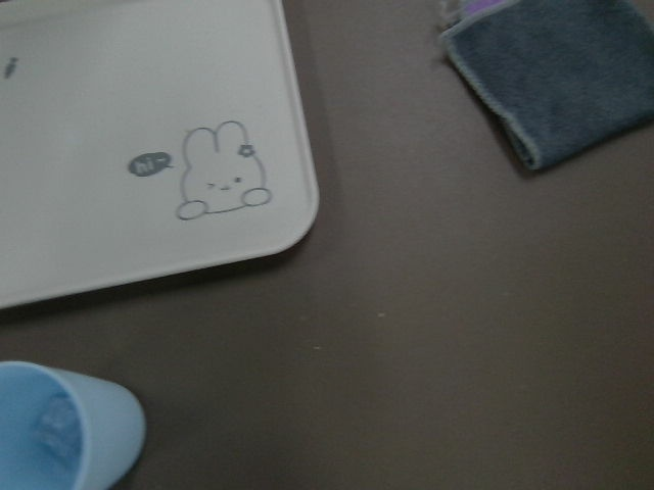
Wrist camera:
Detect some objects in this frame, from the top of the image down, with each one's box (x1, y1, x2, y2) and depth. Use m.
1. white tray: [0, 0, 318, 306]; 0.312 m
2. dark blue cloth: [442, 0, 654, 169]; 0.307 m
3. light blue cup: [0, 361, 145, 490]; 0.258 m

